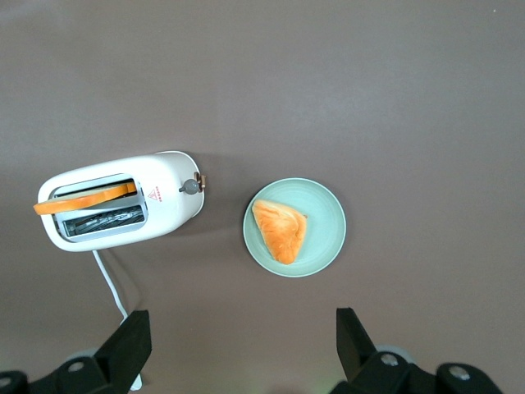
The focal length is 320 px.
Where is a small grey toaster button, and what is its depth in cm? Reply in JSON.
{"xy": [189, 186], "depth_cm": 49.0}
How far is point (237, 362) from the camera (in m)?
0.691
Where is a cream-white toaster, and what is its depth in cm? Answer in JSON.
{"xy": [167, 202], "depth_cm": 47.5}
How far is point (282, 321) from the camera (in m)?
0.673
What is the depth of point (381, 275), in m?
0.649
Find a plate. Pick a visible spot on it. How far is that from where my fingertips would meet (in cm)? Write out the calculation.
Where the fingertips would meet: pixel (246, 306), depth ≈ 15.5 cm
Plate: pixel (327, 235), depth ≈ 63.3 cm
Ahead = object depth − fingertip depth = 63.3 − 15.5 = 47.8 cm
Right of the fingertips ≈ 13.3 cm
Down from the fingertips ≈ 2.1 cm
Total distance = √(ahead² + right² + down²) = √(47.8² + 13.3² + 2.1²) = 49.7 cm
